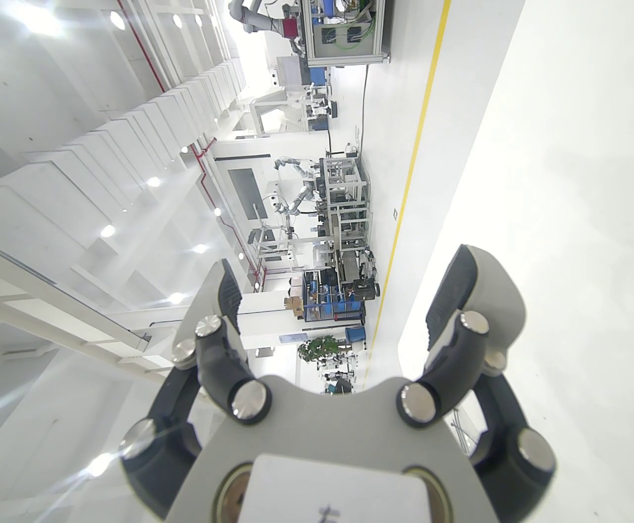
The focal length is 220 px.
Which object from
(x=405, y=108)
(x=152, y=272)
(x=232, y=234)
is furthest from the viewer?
(x=232, y=234)

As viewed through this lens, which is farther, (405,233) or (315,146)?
(315,146)

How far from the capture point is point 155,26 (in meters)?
3.890

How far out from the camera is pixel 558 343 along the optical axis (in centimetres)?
21.7

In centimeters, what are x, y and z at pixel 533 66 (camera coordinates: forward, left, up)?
(21.7, -19.4, 17.5)

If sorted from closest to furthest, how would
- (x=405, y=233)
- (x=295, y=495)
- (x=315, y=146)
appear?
(x=295, y=495), (x=405, y=233), (x=315, y=146)

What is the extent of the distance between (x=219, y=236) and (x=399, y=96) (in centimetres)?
562.0

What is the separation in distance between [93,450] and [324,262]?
494.6 cm

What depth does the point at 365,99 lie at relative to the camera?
3721 mm

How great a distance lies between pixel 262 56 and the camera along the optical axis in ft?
18.013

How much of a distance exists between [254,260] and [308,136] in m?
4.040

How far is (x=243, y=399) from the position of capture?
5.7cm

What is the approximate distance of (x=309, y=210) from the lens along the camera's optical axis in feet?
16.201

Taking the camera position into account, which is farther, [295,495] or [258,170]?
[258,170]

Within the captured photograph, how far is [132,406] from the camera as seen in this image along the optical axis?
14.028 feet

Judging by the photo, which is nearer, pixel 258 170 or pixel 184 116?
pixel 184 116

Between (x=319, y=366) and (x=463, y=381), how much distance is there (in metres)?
7.418

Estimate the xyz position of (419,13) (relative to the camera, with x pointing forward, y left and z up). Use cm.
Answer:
(175.6, -66.7, 184.3)

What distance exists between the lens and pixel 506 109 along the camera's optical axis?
25.2 cm

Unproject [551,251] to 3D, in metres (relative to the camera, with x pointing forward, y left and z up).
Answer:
(0.216, -0.211, -0.007)

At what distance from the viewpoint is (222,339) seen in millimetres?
81

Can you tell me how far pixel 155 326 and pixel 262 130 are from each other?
5309mm

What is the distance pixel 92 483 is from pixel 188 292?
10.703 feet
